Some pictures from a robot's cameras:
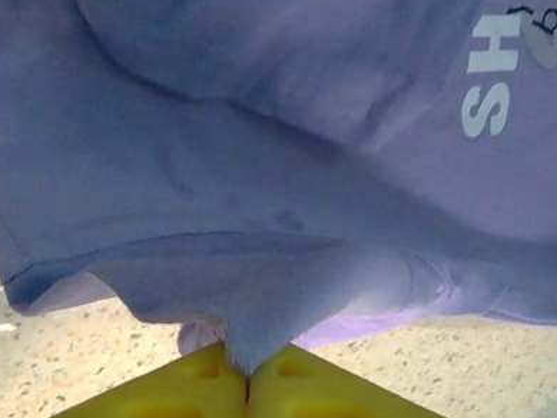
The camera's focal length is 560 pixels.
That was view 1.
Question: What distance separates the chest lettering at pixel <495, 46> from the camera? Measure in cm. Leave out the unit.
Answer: 27.5

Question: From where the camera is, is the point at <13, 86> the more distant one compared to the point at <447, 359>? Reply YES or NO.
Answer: NO

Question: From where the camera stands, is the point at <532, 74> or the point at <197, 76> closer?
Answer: point at <197, 76>

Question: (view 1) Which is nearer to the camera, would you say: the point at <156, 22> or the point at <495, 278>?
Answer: point at <156, 22>

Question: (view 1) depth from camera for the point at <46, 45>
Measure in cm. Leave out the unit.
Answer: 17.6

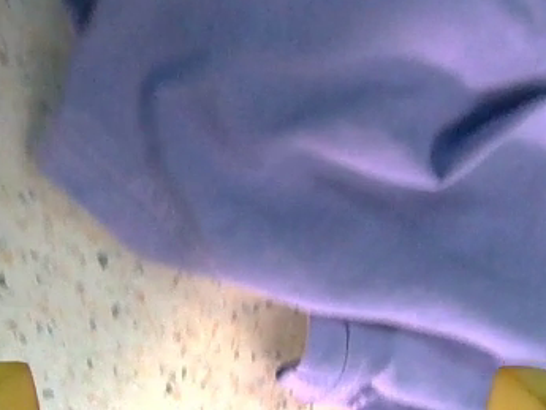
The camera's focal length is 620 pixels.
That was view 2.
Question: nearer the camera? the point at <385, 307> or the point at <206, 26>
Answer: point at <206, 26>

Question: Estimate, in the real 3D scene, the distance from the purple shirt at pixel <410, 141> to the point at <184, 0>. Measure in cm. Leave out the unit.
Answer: 9.4

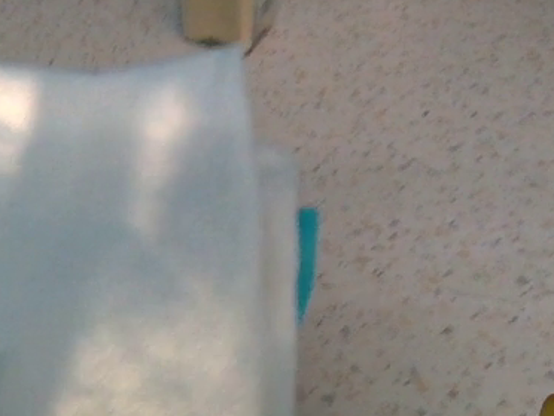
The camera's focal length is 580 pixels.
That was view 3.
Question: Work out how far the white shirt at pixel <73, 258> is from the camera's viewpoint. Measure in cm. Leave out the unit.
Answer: 12.9

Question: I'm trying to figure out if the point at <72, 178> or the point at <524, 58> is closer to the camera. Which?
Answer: point at <72, 178>

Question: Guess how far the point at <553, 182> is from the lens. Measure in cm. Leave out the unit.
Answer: 26.0

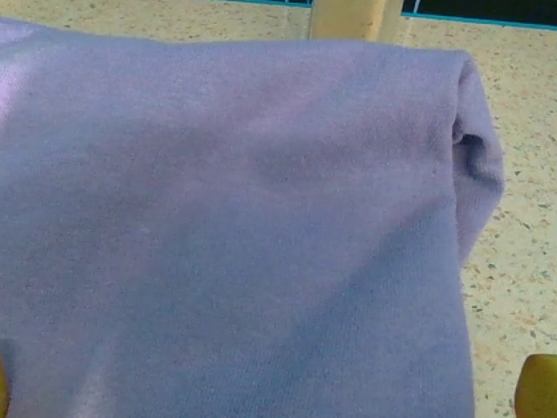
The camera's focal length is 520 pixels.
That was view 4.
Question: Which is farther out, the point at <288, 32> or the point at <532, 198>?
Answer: point at <288, 32>

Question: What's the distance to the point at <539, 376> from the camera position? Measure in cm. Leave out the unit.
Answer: 9.0

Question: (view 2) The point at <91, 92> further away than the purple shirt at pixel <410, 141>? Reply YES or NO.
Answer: NO

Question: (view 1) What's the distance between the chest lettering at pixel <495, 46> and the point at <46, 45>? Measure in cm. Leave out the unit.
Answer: 21.0

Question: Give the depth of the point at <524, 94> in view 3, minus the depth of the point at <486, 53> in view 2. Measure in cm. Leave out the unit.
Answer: 7.7

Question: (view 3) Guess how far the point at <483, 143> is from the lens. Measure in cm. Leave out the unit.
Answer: 27.4

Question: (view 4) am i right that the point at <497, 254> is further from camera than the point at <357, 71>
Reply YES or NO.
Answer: YES

